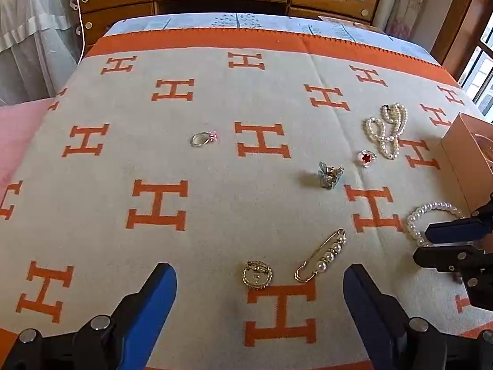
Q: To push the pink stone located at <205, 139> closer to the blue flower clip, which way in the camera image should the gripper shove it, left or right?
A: Right.
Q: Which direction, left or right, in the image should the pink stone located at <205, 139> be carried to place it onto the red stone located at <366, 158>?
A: Right.
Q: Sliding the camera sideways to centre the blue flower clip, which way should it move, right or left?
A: Right.
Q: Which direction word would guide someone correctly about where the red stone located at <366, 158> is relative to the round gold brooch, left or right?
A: Right.
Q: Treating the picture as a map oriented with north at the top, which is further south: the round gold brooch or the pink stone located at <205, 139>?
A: The round gold brooch.
